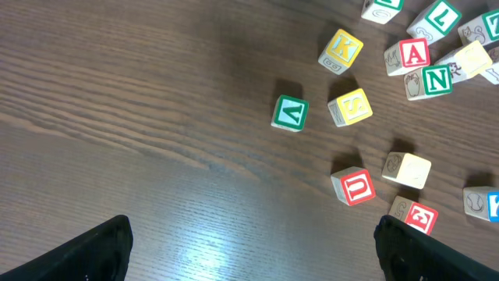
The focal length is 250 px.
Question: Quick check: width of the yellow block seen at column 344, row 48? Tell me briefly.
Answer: The yellow block seen at column 344, row 48 has a width of 3.0 centimeters.

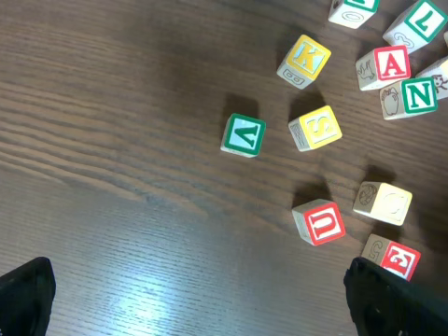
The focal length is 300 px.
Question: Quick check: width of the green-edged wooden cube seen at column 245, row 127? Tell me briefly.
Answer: The green-edged wooden cube seen at column 245, row 127 has a width of 3.2 centimeters.

